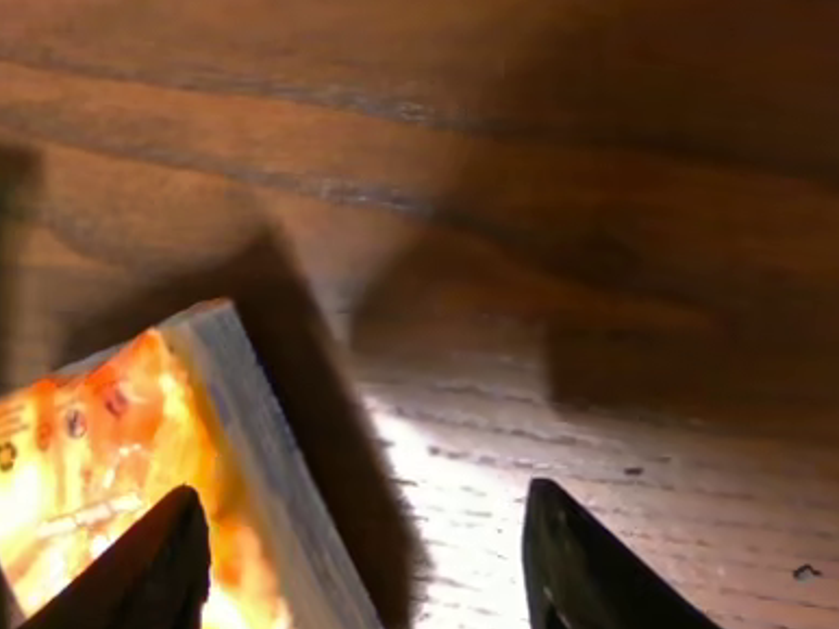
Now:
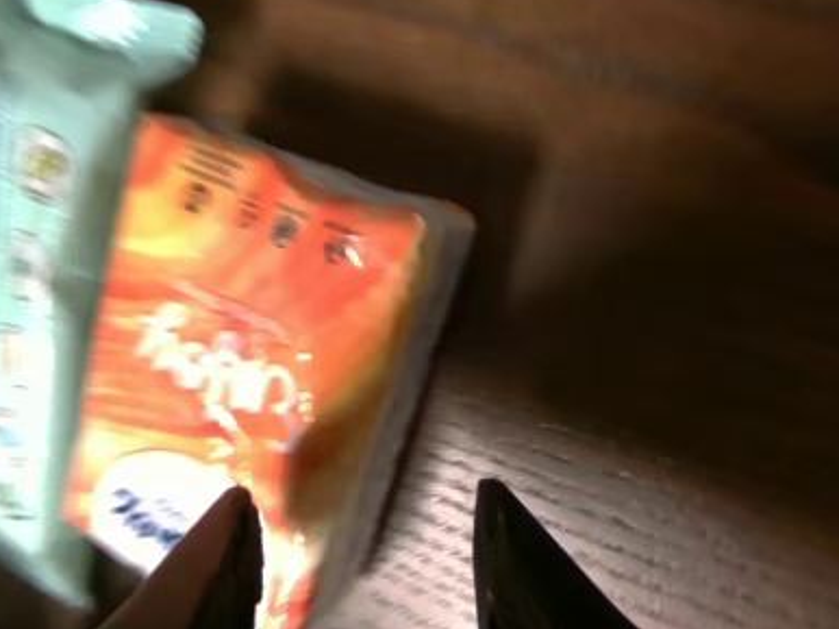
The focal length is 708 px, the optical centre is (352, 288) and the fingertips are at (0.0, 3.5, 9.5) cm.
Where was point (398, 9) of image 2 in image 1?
[168, 157]
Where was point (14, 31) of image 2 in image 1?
out of view
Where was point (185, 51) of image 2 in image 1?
out of view
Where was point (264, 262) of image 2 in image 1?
[76, 458]
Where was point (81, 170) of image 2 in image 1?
out of view
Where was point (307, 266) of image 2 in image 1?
[105, 433]
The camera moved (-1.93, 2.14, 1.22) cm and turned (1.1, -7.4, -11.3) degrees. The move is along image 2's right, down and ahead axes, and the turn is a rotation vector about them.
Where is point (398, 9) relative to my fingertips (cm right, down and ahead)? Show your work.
In image 1: (168, 157)
Lens distortion: small
With the camera's turn undone = (168, 157) rotated by (-1.1, 7.4, 11.3) degrees = (290, 150)
Parallax in y = 150 - 9 = 141 px
Pixels from centre = 150 - 288 = -138 px
Depth = (focal length * move down - pixels from centre * move ahead) / parallax = (708 * 2.14 - (-138) * 1.22) / 141 = (1515.12 - (-168.36)) / 141 = 1683.48 / 141 = 11.9 cm
Right of the camera = (x - centre x) * depth / focal length = (398 - 352) * 11.9 / 708 = 0.8 cm
Down from the camera = (y - centre y) * depth / focal length = (9 - 288) * 11.9 / 708 = -4.7 cm
From the fingertips = (right, down, depth) - fingertips = (0.8, -4.7, 11.9) - (0.0, 3.5, 9.5) = (0.8, -8.2, 2.4) cm
If I closed now, would that point be between the fingertips? no
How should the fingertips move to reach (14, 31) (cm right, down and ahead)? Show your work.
In image 1: out of view, so can't triangulate
Estimated depth: about 13.3 cm
Right of the camera = (x - centre x) * depth / focal length = (14 - 352) * 13.3 / 708 = -6.3 cm
Down from the camera = (y - centre y) * depth / focal length = (31 - 288) * 13.3 / 708 = -4.8 cm
From the fingertips = (right, down, depth) - fingertips = (-6.3, -4.8, 13.3) - (0.0, 3.5, 9.5) = (-6.3, -8.3, 3.8) cm
If I closed now, would that point be between the fingertips? no
